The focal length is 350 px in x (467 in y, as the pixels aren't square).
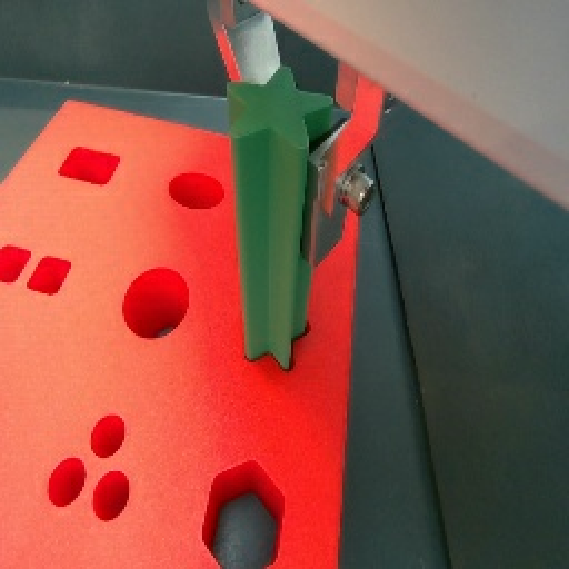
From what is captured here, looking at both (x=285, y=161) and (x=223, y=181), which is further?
(x=223, y=181)

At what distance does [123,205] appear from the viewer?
0.220 meters

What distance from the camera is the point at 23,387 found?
0.164m

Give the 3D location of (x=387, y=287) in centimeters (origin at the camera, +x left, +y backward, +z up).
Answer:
(-8.5, -26.7, -0.2)

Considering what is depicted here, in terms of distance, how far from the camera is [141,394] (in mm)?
167

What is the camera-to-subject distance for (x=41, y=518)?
5.54 inches

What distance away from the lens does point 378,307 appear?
259 mm

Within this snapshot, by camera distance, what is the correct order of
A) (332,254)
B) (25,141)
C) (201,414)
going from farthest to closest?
1. (25,141)
2. (332,254)
3. (201,414)

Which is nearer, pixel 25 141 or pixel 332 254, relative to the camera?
pixel 332 254

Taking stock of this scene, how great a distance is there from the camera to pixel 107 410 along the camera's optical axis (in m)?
0.162

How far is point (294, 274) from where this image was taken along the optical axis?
0.143 meters

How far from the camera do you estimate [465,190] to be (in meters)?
0.247

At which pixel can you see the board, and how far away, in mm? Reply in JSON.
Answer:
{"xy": [134, 223], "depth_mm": 214}

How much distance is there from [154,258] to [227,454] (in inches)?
3.81

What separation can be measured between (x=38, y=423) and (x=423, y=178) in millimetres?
281

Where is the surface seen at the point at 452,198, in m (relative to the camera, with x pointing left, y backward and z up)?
(-0.128, -0.253, 0.047)

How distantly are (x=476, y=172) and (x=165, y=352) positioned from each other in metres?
0.227

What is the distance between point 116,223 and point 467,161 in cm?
24.5
